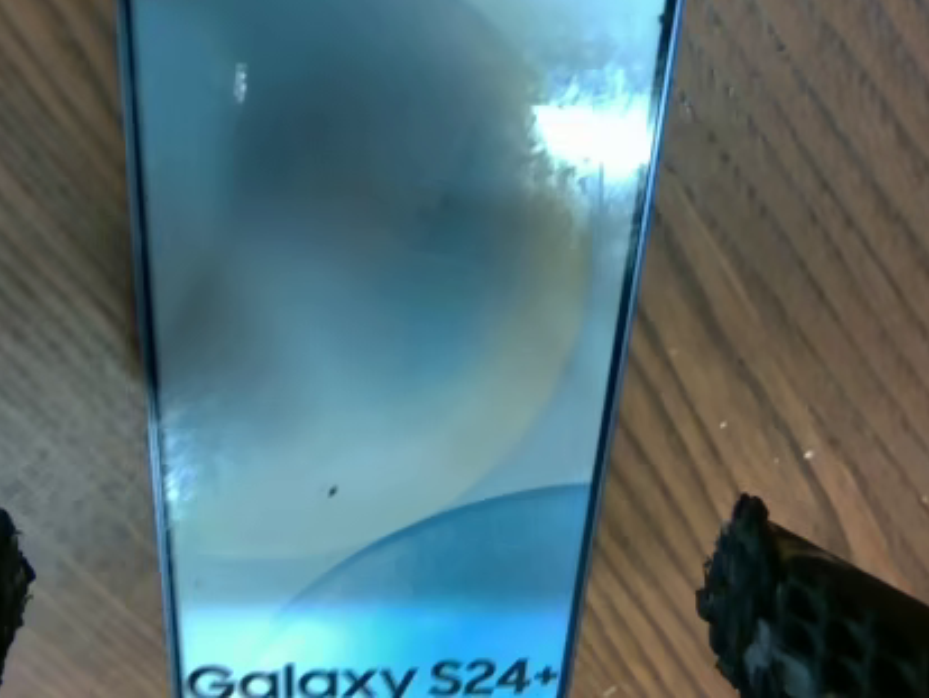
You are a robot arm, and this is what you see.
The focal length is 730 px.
### Let me know the depth of the phone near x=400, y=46. Measure in inches. Reply in plain English.
Its depth is about 3.9 inches.

### Is the phone on the gripper's line, within 0.99 inches? Reply YES or NO.
NO.

